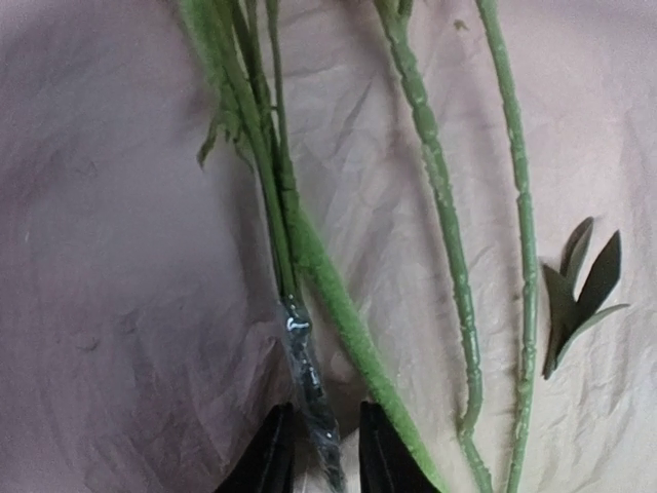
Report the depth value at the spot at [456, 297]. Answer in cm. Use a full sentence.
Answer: The estimated depth of the spot at [456, 297] from the camera is 9.7cm.
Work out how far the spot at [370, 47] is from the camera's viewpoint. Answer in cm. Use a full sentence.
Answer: The spot at [370, 47] has a depth from the camera of 9.1cm.
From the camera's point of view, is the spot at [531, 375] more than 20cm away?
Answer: No
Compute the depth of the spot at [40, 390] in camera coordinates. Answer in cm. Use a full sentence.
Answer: Along the camera's viewing axis, the spot at [40, 390] is 7.2cm out.
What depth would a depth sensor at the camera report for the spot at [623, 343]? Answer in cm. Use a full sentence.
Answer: The spot at [623, 343] appears at a camera distance of 10.1cm.
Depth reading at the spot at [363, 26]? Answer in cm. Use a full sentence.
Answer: The estimated depth of the spot at [363, 26] from the camera is 9.0cm.
